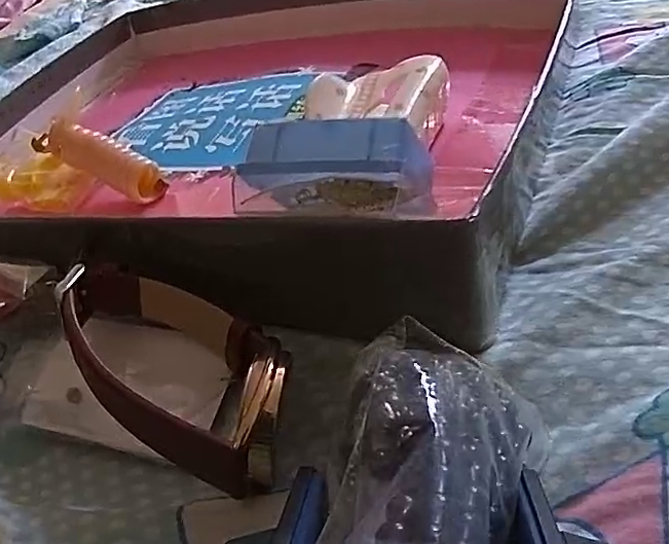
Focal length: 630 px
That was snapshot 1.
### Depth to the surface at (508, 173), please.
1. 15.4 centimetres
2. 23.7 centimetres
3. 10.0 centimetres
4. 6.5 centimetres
1.

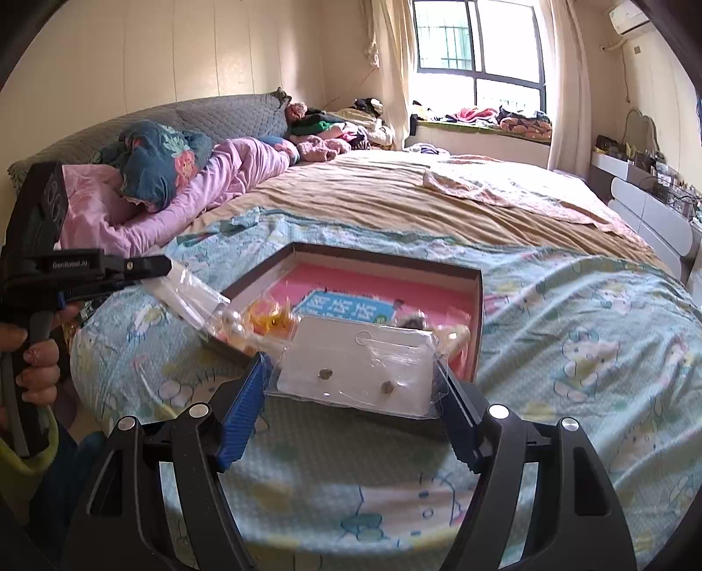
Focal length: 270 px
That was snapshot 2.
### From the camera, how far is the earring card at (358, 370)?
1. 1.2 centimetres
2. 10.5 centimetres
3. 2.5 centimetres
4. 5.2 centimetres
2.

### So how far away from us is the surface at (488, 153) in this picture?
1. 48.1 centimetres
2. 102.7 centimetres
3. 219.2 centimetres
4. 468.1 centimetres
3.

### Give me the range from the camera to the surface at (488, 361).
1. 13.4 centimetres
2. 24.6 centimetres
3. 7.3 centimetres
2.

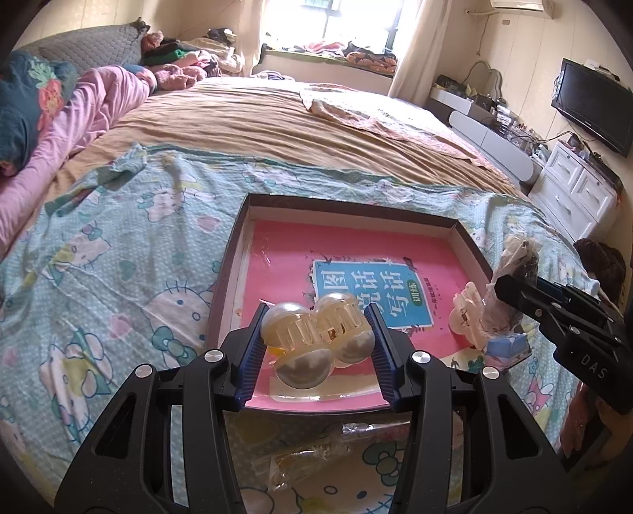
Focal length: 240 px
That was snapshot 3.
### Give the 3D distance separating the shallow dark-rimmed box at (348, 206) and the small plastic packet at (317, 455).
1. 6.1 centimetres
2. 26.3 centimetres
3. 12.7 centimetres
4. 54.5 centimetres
2.

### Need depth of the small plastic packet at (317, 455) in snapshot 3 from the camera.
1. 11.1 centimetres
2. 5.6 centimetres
1.

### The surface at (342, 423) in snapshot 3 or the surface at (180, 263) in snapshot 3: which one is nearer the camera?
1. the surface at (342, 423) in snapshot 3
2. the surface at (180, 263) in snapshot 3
1.

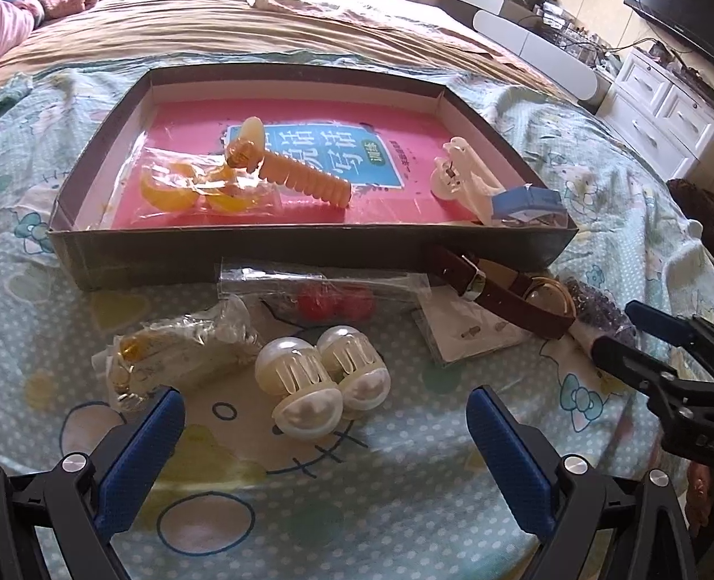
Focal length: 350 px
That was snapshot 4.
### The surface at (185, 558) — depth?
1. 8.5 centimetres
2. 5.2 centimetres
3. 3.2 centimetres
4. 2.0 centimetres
1.

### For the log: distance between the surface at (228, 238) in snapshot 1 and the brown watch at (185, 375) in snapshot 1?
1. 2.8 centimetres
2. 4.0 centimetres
2.

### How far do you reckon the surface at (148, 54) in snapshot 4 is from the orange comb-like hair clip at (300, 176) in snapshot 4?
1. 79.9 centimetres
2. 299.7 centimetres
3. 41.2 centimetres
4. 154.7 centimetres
3.

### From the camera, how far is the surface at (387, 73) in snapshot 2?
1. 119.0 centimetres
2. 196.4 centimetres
2.

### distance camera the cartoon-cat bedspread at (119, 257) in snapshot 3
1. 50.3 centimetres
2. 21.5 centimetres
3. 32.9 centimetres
2.

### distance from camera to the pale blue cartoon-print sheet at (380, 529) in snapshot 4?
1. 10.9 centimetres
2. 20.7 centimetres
1.

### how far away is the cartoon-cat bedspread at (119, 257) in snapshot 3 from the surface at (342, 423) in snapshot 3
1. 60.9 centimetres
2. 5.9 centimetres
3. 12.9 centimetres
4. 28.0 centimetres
4.

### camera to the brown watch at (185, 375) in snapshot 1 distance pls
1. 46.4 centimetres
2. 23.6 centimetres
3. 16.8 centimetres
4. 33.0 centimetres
3.

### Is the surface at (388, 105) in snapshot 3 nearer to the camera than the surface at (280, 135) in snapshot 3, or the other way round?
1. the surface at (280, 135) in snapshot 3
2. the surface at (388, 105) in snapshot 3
1.

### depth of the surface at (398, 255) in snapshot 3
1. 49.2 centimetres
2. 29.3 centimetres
2.

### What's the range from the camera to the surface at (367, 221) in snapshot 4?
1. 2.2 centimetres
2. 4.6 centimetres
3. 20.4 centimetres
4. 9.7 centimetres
3.

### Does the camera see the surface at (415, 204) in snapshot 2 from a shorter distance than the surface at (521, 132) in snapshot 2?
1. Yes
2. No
1.

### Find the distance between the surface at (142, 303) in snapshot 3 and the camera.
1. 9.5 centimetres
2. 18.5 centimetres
2.

